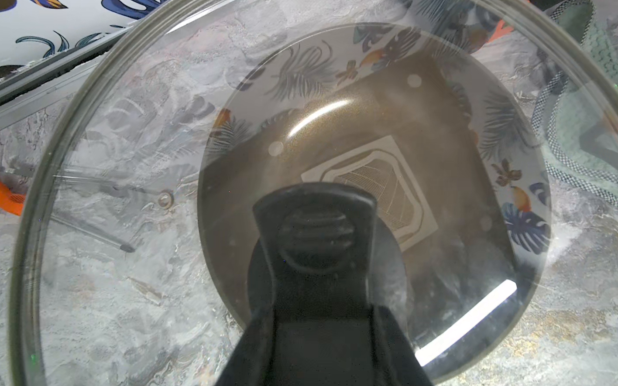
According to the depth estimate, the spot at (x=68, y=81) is 0.44 metres from the camera.
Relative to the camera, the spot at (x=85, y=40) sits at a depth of 0.46 metres.
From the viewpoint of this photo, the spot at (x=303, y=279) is 0.09 metres away.
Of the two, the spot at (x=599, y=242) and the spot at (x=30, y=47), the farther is the spot at (x=30, y=47).
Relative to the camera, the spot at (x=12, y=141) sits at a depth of 0.43 metres.
